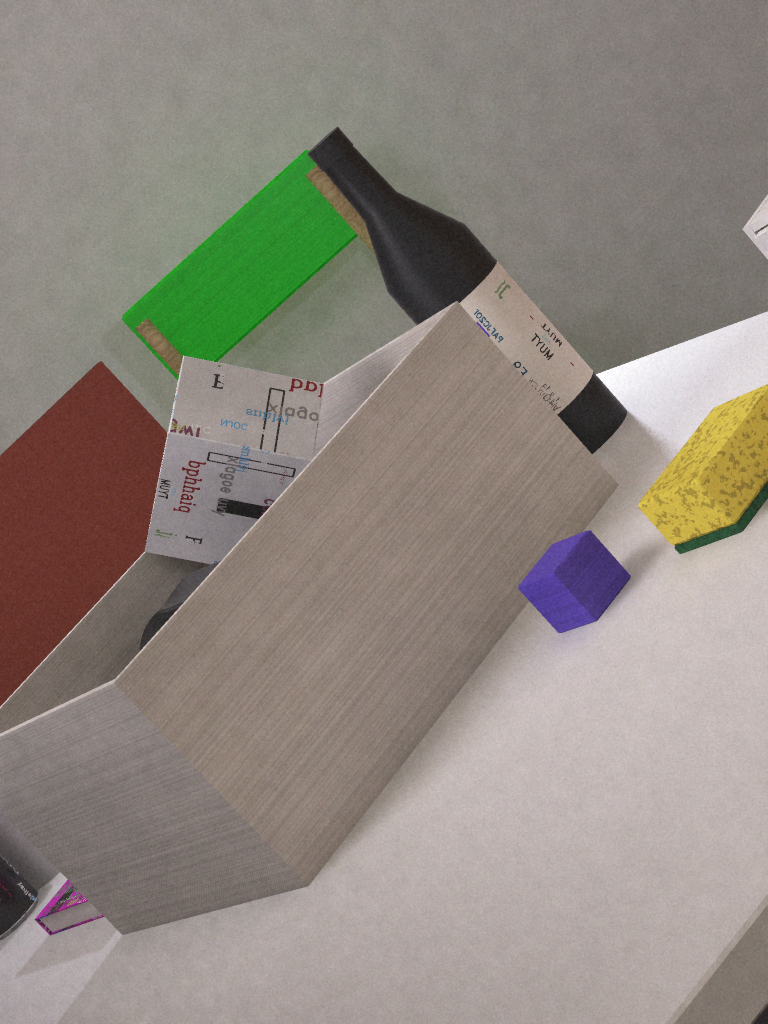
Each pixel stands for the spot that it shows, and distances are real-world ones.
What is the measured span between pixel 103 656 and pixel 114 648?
0.035 feet

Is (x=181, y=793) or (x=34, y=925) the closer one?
(x=181, y=793)

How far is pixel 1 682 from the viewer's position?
8.582 feet

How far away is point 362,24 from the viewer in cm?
413.2

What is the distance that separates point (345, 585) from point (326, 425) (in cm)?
30.0

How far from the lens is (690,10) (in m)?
4.169

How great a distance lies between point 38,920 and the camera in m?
1.726

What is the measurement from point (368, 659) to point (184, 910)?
0.704 ft

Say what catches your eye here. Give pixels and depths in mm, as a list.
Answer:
- cube (574,582): 1375 mm
- box (228,455): 1560 mm

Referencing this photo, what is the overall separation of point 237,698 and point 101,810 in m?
0.149

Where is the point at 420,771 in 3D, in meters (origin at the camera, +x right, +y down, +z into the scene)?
(0.022, 0.157, 1.394)

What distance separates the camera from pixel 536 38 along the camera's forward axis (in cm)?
415.9

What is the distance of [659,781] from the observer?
43.71 inches

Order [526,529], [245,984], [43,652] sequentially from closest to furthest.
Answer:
[245,984]
[526,529]
[43,652]

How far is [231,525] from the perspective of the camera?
1629 millimetres

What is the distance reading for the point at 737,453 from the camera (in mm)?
1326

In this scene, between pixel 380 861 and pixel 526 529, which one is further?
pixel 526 529

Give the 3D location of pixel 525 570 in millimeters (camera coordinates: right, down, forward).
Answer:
(93, 39, 1521)
